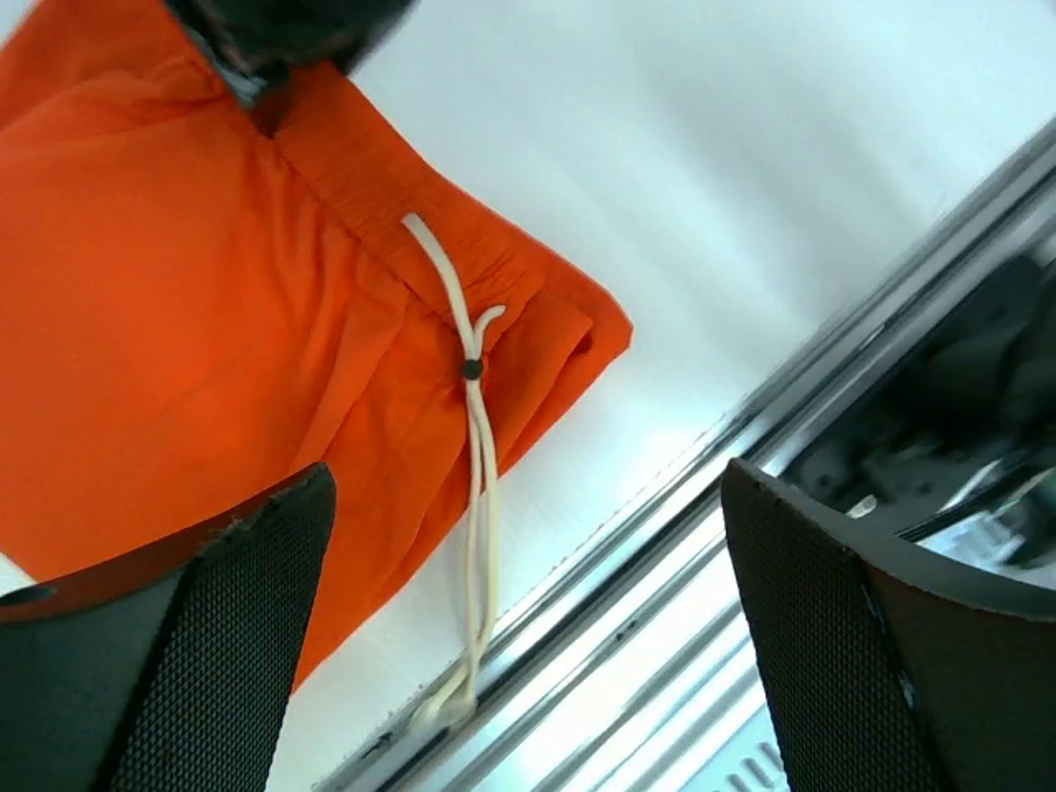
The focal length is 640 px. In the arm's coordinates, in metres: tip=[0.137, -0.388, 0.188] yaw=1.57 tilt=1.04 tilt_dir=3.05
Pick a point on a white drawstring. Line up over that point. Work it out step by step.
White drawstring: at (452, 702)
Where the gripper would land: (469, 486)
Error right in the image: about -0.006 m
Error up in the image: about -0.104 m
Image right, in the arm's axes = (cos(yaw), sin(yaw)) = (cos(1.57), sin(1.57)) = (0.001, 1.000)
Image up, in the arm's axes = (-sin(yaw), cos(yaw)) = (-1.000, 0.001)
Move = error right * image right + error up * image up = -0.006 * (0.001, 1.000) + (-0.104) * (-1.000, 0.001) = (0.104, -0.006) m
Target = tip + move = (0.137, -0.388) + (0.104, -0.006) = (0.241, -0.394) m
Distance to move = sqrt(0.104^2 + (-0.006)^2) = 0.104 m
Lined up before the move (within 0.02 m)? 0.104 >= 0.02, so no
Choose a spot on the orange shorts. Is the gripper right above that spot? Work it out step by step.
Orange shorts: at (225, 314)
Where the gripper would land: (469, 486)
Error right in the image: about -0.111 m
Error up in the image: about 0.078 m
Image right, in the arm's axes = (cos(yaw), sin(yaw)) = (cos(1.57), sin(1.57)) = (0.001, 1.000)
Image up, in the arm's axes = (-sin(yaw), cos(yaw)) = (-1.000, 0.001)
Move = error right * image right + error up * image up = -0.111 * (0.001, 1.000) + 0.078 * (-1.000, 0.001) = (-0.078, -0.111) m
Target = tip + move = (0.137, -0.388) + (-0.078, -0.111) = (0.059, -0.499) m
Distance to move = sqrt((-0.078)^2 + (-0.111)^2) = 0.136 m
Lined up (within 0.02 m)? 0.136 >= 0.02, so no
